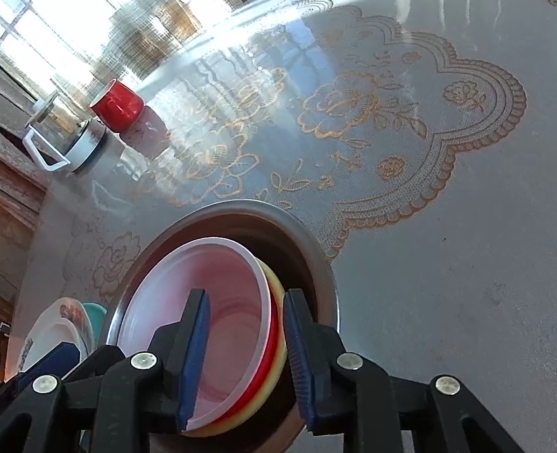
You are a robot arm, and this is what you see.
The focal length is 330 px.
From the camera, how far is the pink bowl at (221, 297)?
20.2 centimetres

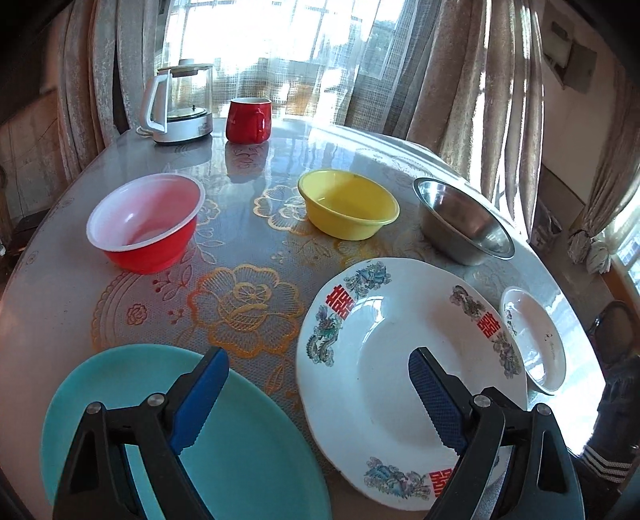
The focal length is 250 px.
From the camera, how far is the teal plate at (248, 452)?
11.5 centimetres

